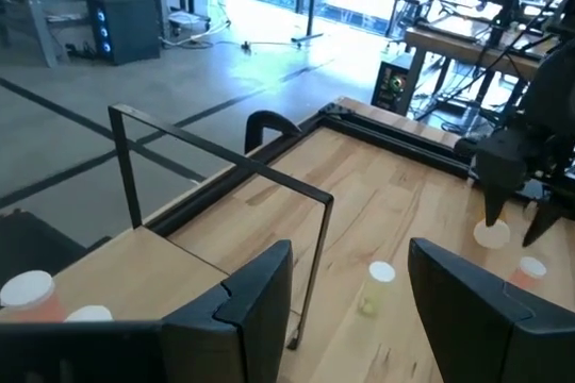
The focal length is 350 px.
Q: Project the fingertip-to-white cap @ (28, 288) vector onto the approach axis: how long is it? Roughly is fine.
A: roughly 88 mm
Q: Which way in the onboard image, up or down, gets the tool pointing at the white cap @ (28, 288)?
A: down
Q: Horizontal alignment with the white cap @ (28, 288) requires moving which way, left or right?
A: left
